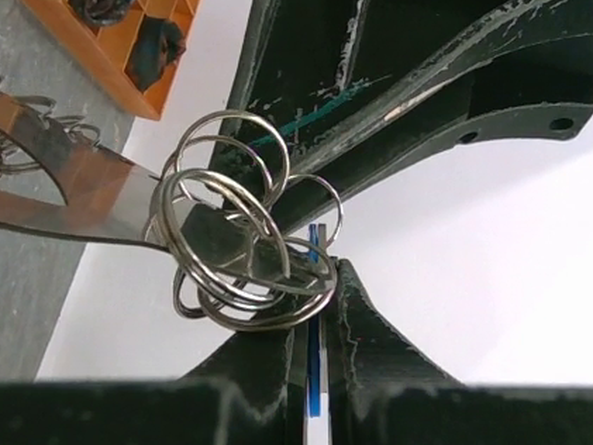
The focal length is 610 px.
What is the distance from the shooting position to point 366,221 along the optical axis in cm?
91.0

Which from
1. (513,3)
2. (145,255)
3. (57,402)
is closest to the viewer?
(57,402)

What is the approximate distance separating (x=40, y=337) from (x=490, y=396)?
2.813 ft

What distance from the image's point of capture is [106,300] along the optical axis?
34.73 inches

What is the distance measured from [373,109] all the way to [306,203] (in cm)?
3.0

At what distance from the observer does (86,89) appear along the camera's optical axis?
752mm

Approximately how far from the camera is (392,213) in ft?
2.996

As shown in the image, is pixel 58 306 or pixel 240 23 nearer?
pixel 58 306

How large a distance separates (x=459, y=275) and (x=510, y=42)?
0.783 metres

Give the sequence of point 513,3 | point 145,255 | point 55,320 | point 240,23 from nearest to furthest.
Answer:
point 513,3 → point 55,320 → point 145,255 → point 240,23

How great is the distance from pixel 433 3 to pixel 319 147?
49mm

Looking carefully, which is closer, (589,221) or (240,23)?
(589,221)

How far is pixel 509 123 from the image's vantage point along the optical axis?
0.594 feet

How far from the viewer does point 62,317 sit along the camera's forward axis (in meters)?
0.863

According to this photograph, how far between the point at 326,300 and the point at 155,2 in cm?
76.7

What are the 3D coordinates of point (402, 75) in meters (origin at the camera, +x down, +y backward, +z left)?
(-0.035, -0.142, -0.025)

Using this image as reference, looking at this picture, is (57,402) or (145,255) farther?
(145,255)

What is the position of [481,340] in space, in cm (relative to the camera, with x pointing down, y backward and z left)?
(16.8, -86.7, -26.6)

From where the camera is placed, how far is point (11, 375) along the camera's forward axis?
2.503ft

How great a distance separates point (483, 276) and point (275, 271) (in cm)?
80.9

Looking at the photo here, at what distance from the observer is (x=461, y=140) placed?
7.16 inches

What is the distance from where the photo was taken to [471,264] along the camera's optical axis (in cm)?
89.4

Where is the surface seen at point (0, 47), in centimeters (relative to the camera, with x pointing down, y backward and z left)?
(-16.2, -56.8, 27.2)
